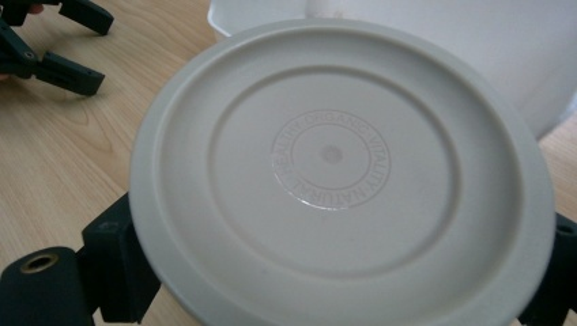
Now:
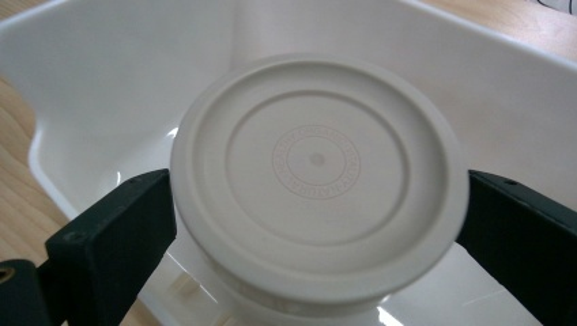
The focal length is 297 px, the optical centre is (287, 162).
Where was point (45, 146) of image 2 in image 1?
[214, 16]
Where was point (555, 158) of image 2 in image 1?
[513, 28]
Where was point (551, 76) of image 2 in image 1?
out of view
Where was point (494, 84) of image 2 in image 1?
out of view
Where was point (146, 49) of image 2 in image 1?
out of view
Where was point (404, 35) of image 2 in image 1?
out of view
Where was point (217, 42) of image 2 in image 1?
out of view
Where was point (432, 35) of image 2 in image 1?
out of view
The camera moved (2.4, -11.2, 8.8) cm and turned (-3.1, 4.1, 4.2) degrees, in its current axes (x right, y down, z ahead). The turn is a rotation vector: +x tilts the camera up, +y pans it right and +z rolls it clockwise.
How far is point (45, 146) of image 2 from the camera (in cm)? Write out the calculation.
Match in image 1: (214, 16)
Lens distortion: small
Corrected for the turn = (214, 16) rotated by (3.1, -4.1, -4.2) degrees = (177, -1)
Disparity in y = -1 − 146 = -147 px
Pixels from centre = -1 − 162 = -163 px
Depth = (focal length × move down − pixels from centre × move ahead) ÷ disparity = (297 × (-11.2) − (-163) × 8.8) ÷ (-147) = (-3326.4 − (-1434.4)) ÷ (-147) = -1892 ÷ (-147) = 12.9 cm
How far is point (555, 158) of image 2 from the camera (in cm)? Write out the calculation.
Match in image 1: (513, 28)
Lens distortion: small
Corrected for the turn = (513, 28) rotated by (3.1, -4.1, -4.2) degrees = (476, 0)
Disparity in y = 0 − 158 = -158 px
Pixels from centre = 0 − 162 = -162 px
Depth = (focal length × move down − pixels from centre × move ahead) ÷ disparity = (297 × (-11.2) − (-162) × 8.8) ÷ (-158) = (-3326.4 − (-1425.6)) ÷ (-158) = -1900.8 ÷ (-158) = 12.0 cm
